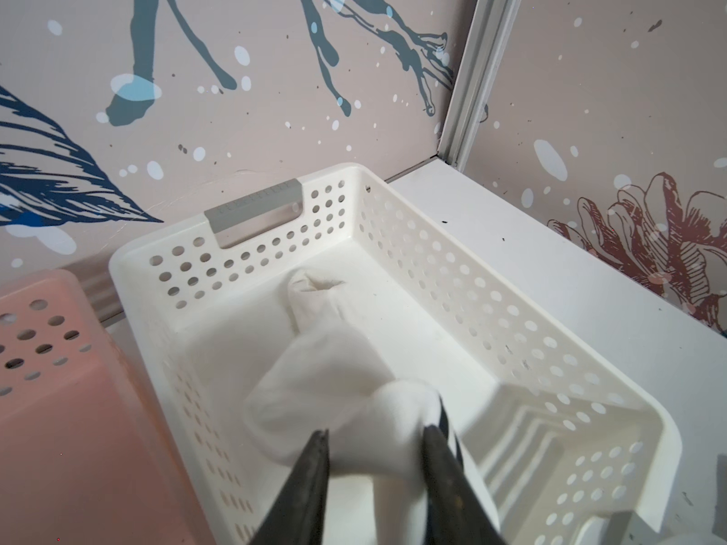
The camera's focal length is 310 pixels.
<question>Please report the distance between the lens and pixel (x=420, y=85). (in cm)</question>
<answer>43.7 cm</answer>
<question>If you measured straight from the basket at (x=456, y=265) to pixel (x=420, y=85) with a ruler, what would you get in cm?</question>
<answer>31.5 cm</answer>
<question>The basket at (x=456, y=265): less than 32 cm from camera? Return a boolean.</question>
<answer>true</answer>
